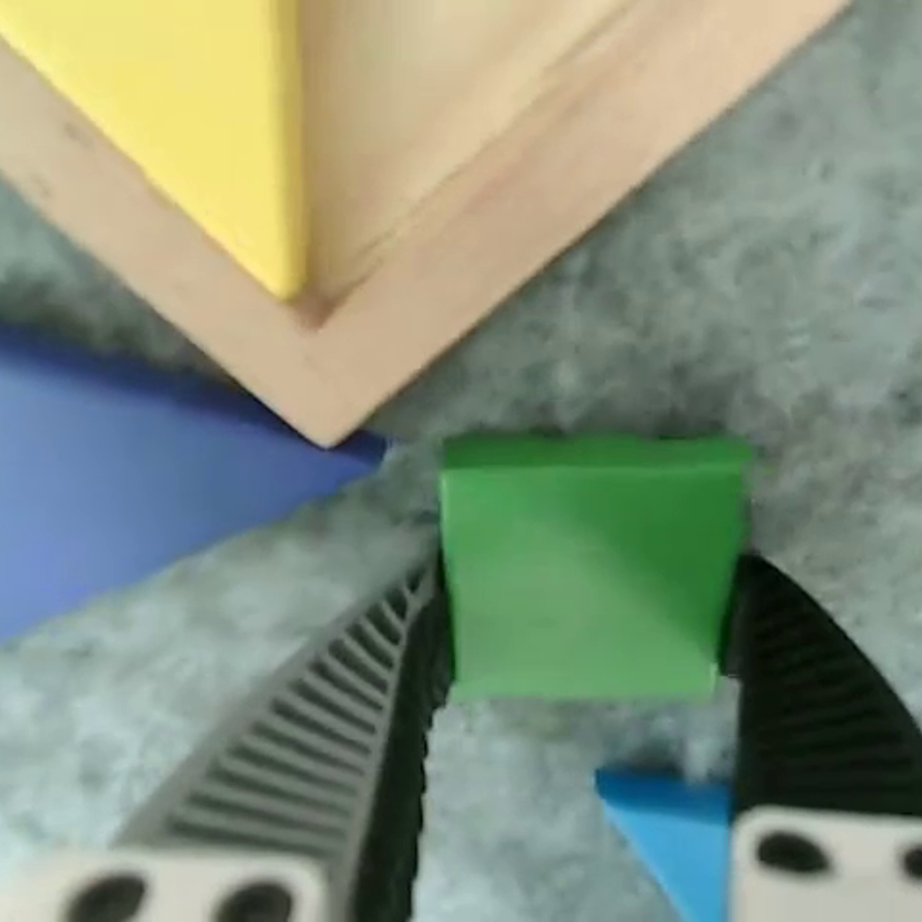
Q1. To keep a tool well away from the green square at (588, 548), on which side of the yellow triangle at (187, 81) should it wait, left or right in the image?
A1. left

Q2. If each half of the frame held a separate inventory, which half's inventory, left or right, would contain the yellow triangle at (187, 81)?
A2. left

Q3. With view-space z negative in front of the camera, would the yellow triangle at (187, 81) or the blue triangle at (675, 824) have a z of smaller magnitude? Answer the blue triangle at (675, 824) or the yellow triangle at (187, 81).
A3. the yellow triangle

